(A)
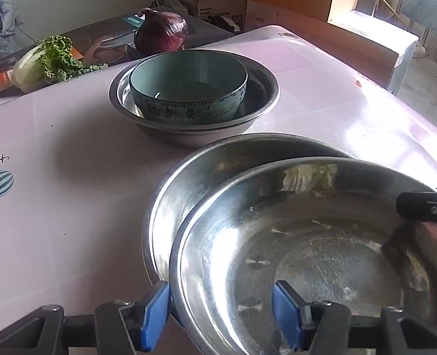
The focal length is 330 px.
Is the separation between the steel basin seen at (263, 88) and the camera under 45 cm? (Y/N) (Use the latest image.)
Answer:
Y
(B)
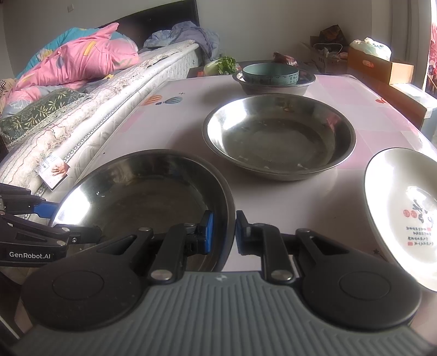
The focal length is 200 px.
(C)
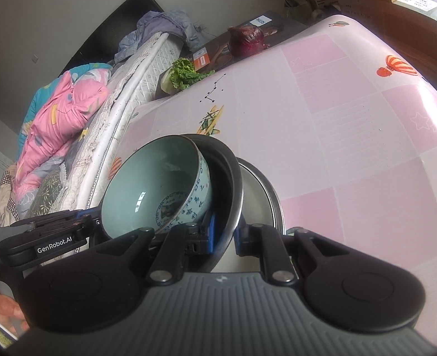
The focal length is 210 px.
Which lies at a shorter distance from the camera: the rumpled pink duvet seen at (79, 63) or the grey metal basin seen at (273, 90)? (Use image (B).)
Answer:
The closer one is the grey metal basin.
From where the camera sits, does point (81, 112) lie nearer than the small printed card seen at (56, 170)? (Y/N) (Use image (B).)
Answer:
N
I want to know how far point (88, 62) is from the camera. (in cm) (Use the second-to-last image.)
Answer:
That's 62.2 cm.
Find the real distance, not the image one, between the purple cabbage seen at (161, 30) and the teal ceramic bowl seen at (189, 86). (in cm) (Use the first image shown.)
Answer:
The distance is about 25.6 cm.
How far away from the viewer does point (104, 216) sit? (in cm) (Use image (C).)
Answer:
Somewhere near 17.0 cm.
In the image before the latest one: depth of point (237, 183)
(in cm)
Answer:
22.2 cm or so.
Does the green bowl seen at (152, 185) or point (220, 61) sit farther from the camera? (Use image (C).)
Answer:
Point (220, 61) is further away.
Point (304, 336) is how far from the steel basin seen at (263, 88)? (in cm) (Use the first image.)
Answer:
My estimate is 27.1 cm.
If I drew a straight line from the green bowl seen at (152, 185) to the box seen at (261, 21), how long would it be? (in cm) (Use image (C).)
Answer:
Best guess: 71.2 cm.
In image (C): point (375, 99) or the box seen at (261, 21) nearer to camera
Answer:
Point (375, 99) is nearer the lens.
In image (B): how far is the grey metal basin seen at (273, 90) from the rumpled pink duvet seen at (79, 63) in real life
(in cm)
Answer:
About 78.4 cm, straight-line.
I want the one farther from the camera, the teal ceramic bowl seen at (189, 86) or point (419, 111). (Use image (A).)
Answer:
Farther: point (419, 111)
